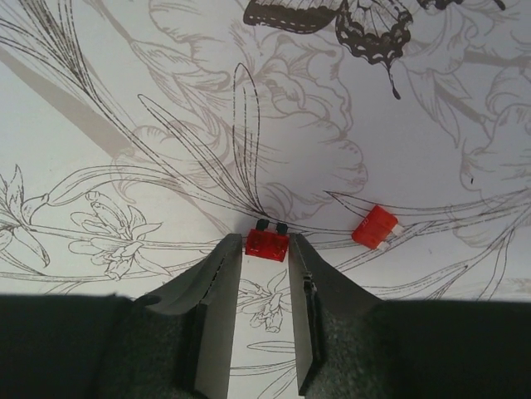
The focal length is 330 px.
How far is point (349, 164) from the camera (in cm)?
13.8
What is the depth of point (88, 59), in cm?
12.3
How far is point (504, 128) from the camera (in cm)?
13.2
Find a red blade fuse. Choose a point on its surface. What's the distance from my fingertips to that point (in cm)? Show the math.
Where the fingertips would meet: pixel (255, 241), depth ≈ 14.9 cm
Red blade fuse: pixel (380, 224), depth ≈ 14.6 cm
Ahead = object depth - fingertip depth = 14.6 - 14.9 = -0.3 cm
Right of the fingertips ≈ 5.6 cm
Down from the fingertips ≈ -0.8 cm
Total distance = √(ahead² + right² + down²) = √((-0.3)² + 5.6² + (-0.8)²) = 5.7 cm
